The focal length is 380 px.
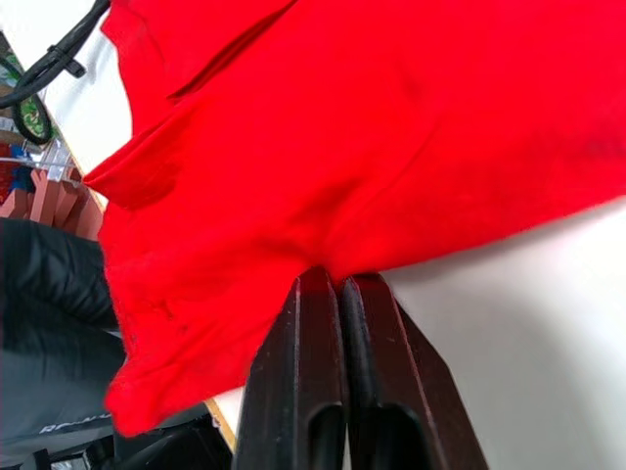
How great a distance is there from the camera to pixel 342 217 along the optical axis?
0.09 m

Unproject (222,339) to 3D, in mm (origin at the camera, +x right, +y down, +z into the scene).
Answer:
(-27, 32, 115)

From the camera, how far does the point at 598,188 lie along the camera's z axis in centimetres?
7.4

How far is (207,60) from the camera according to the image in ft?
0.43

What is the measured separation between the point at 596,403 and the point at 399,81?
81 millimetres

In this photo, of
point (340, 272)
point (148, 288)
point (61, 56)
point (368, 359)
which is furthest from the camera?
point (61, 56)

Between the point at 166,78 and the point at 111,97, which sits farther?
the point at 111,97

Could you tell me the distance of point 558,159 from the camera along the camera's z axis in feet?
0.25

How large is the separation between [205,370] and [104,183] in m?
0.08

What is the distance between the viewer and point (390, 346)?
63mm

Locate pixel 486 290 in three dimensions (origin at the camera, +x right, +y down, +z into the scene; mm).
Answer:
(41, 14, 89)

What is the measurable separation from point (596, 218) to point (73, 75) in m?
0.26

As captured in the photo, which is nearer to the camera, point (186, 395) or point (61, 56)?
point (186, 395)

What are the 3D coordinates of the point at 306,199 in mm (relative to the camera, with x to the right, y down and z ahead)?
(-2, -8, 95)

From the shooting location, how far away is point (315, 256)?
97 millimetres

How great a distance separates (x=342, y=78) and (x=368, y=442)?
0.08 meters

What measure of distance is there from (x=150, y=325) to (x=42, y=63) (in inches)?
6.84

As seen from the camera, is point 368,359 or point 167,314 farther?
point 167,314

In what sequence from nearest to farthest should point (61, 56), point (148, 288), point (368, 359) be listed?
1. point (368, 359)
2. point (148, 288)
3. point (61, 56)

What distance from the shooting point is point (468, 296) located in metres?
0.09

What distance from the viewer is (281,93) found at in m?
0.11

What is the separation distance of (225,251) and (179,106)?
60 millimetres

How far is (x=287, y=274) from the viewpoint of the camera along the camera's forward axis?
104 millimetres
